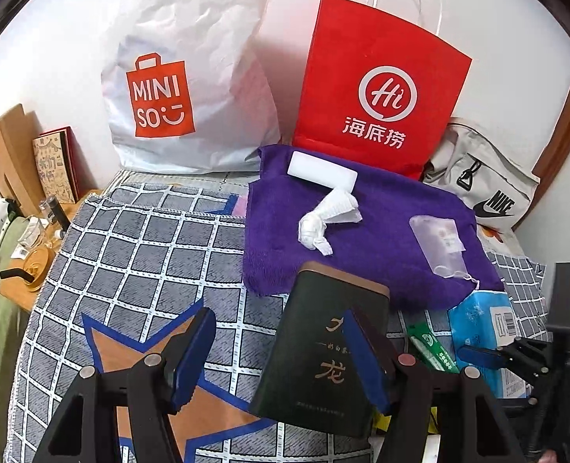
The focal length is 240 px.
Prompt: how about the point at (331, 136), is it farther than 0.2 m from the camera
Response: Yes

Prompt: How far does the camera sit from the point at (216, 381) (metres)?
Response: Around 0.163 m

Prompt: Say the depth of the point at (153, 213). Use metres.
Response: Around 0.260 m

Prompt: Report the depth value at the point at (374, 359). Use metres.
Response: Around 0.073 m

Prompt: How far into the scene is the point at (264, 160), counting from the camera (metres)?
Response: Around 0.302 m

